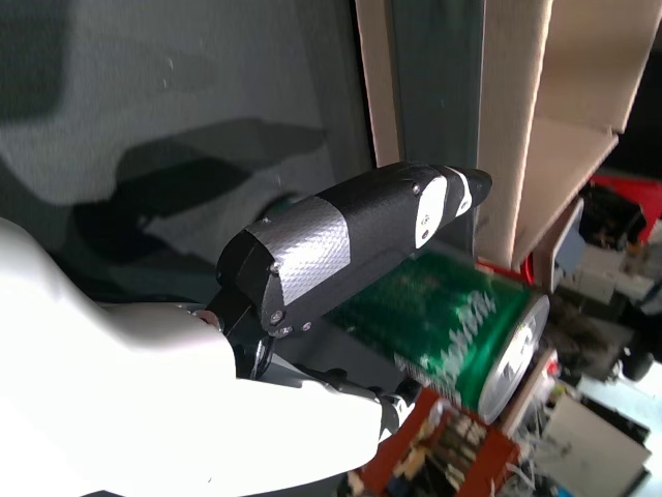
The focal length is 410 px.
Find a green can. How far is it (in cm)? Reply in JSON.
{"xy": [460, 326], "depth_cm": 14.6}
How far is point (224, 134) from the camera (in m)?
0.174
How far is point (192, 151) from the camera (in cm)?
16.6
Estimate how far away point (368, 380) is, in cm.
38.3
